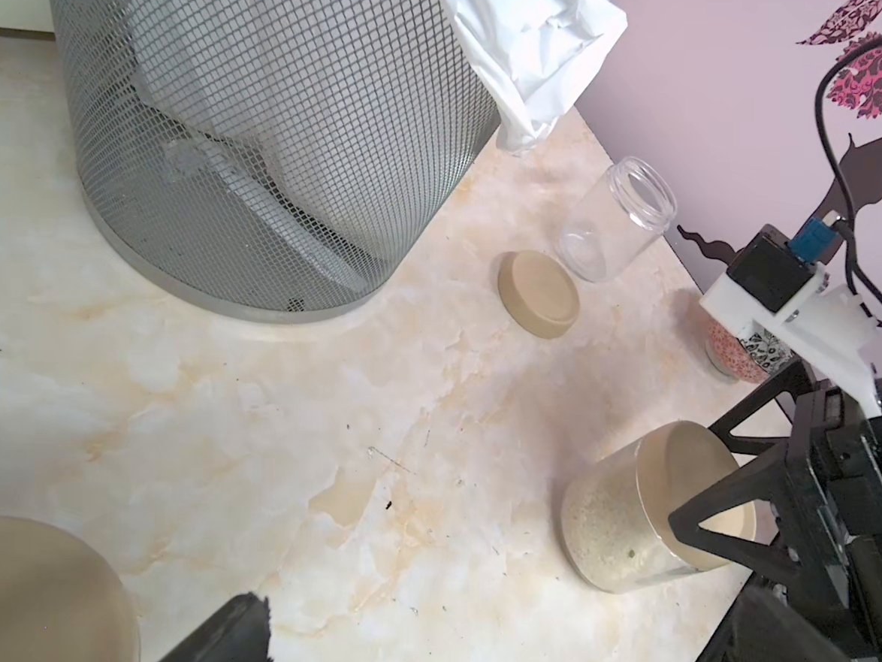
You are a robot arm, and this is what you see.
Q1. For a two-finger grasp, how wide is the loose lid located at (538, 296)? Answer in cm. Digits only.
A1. 9.0

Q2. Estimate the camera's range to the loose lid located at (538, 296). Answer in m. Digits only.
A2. 0.466

